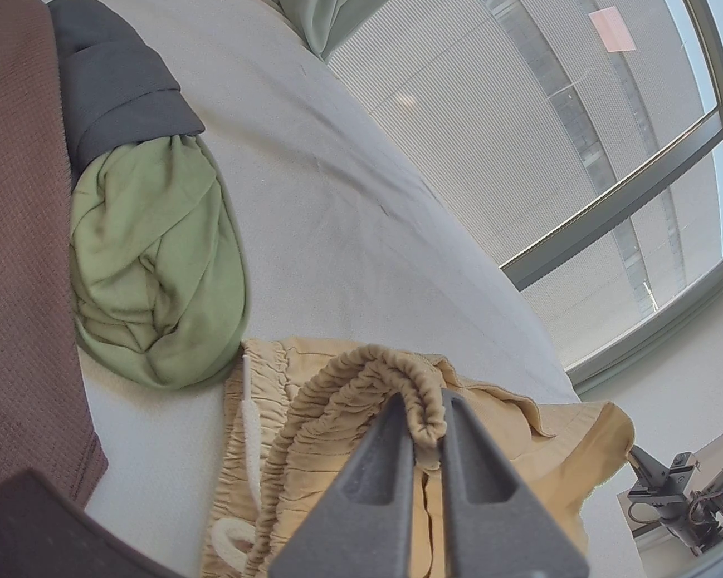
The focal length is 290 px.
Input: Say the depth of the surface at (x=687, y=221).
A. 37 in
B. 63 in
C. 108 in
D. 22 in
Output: A
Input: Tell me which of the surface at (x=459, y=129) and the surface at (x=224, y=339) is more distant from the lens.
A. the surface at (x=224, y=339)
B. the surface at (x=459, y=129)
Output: B
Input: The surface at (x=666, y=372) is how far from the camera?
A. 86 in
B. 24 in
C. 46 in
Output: C
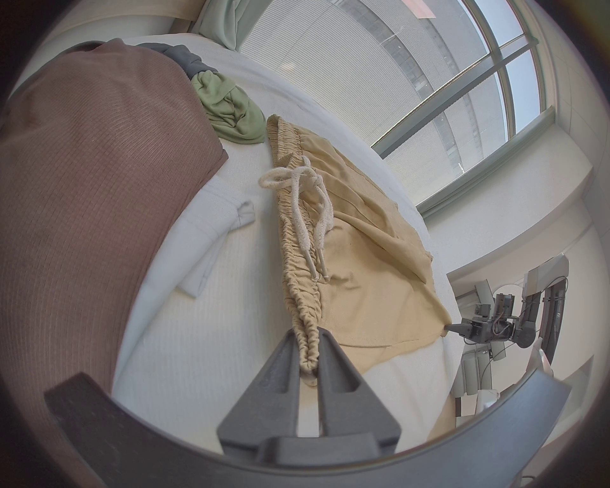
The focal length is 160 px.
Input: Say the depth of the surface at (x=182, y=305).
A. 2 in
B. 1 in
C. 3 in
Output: C
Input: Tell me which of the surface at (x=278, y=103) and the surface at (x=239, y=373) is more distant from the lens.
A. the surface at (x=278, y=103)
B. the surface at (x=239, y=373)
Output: A
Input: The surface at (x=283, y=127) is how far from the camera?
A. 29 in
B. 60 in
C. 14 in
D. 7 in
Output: D
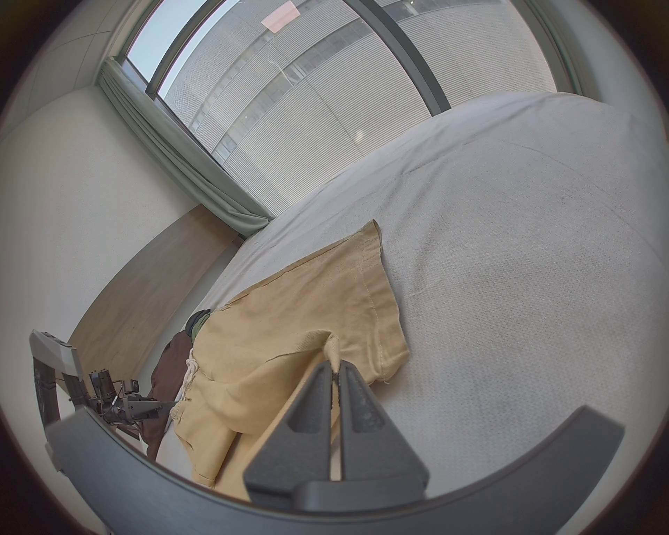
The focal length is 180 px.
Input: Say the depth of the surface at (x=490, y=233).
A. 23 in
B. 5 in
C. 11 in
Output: B
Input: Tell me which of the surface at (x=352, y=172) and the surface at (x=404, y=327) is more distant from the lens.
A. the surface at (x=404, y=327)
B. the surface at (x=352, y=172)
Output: B
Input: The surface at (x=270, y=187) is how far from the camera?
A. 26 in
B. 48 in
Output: B
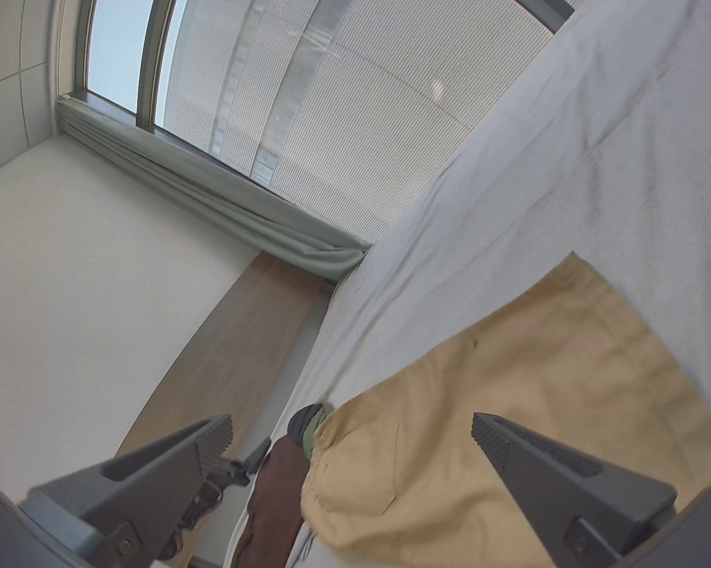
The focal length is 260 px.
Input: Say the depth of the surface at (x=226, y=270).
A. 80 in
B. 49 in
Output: B
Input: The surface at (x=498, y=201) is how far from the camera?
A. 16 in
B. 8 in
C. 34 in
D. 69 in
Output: A
